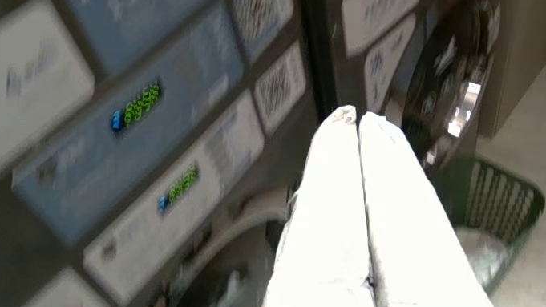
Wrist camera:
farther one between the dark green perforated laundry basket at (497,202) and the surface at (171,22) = dark green perforated laundry basket at (497,202)
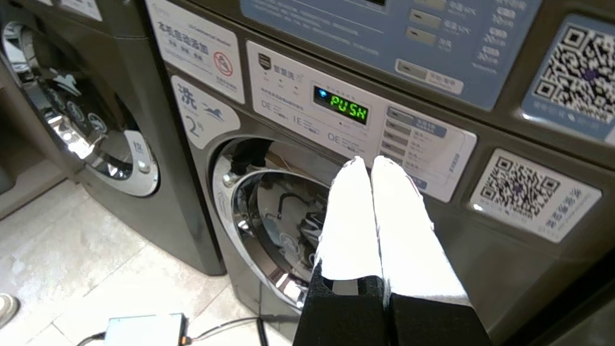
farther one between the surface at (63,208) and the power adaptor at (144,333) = surface at (63,208)
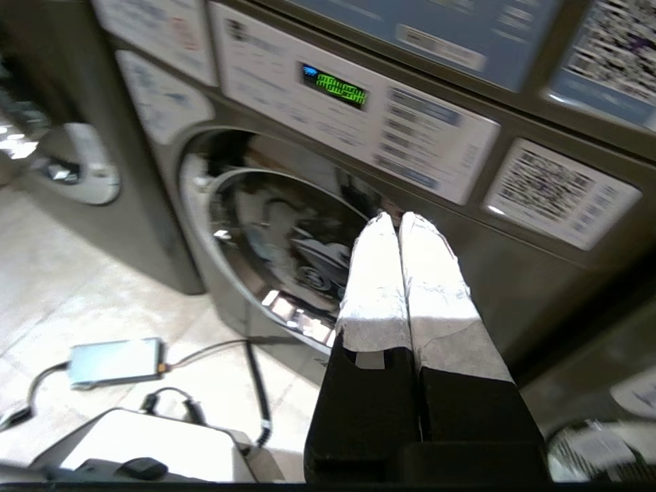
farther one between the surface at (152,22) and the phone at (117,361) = phone at (117,361)
